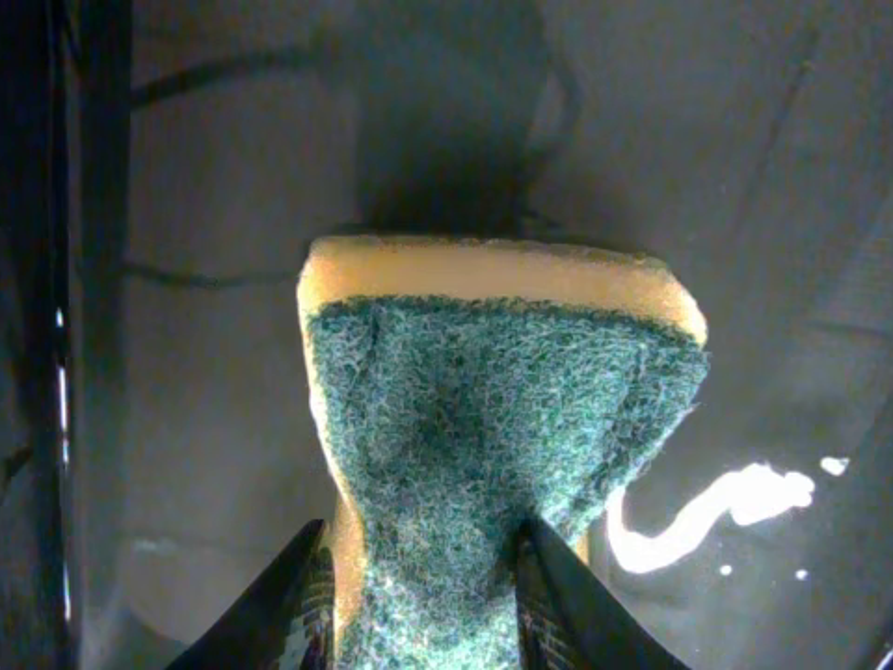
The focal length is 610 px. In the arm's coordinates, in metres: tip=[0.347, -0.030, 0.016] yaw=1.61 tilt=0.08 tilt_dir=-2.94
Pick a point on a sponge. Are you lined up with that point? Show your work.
Sponge: at (505, 428)
Spot straight below the gripper: (424, 550)
Offset right in the picture ≈ 0.011 m
Offset up in the picture ≈ 0.024 m
Picture right, in the arm's axes = (cos(yaw), sin(yaw)) = (cos(1.61), sin(1.61)) = (-0.039, 0.999)
Picture up, in the arm's axes = (-sin(yaw), cos(yaw)) = (-0.999, -0.039)
Move = offset right · picture right + offset up · picture up = 0.011 · (-0.039, 0.999) + 0.024 · (-0.999, -0.039) = (-0.024, 0.010) m
Goal = tip + move = (0.347, -0.030) + (-0.024, 0.010) = (0.323, -0.020) m
Distance to move = √((-0.024)² + 0.010²) = 0.026 m
Lined up (within 0.02 m)? 0.026 ≥ 0.02, so no
